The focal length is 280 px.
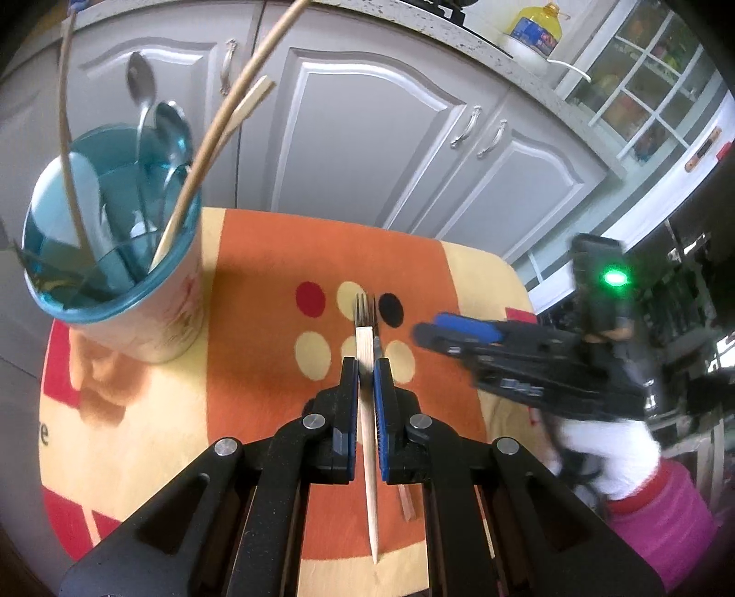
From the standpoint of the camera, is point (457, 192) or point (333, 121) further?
point (457, 192)

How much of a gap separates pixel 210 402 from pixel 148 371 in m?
0.059

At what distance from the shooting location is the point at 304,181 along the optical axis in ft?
1.825

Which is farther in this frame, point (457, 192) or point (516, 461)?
point (457, 192)

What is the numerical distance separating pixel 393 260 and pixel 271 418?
205mm

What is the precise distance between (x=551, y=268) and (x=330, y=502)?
948mm

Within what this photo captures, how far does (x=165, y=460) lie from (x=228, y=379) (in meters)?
0.087

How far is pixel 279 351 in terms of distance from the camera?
0.727 feet

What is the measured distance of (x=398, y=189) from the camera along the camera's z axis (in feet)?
1.963

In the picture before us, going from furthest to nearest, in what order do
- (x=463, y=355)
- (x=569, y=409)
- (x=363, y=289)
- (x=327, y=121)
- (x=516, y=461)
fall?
(x=327, y=121) → (x=363, y=289) → (x=463, y=355) → (x=569, y=409) → (x=516, y=461)

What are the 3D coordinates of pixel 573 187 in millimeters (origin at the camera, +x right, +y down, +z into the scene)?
(574, -309, 572)

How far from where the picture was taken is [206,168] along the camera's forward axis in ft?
0.353

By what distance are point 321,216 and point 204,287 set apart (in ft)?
1.558

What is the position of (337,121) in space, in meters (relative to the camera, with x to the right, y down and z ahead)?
(-0.046, -0.322, 0.436)

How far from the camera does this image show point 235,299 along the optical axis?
0.228 meters

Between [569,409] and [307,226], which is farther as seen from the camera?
[307,226]

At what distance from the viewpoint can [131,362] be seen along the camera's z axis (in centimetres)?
16.8

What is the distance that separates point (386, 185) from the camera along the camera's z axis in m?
0.585

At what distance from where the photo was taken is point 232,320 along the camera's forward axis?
218 millimetres

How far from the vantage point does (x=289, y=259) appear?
0.870 ft

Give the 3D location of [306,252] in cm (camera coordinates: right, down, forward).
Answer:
(-5.7, -4.8, 27.6)

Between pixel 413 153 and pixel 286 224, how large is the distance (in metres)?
0.360

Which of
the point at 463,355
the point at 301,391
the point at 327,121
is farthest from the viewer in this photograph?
the point at 327,121
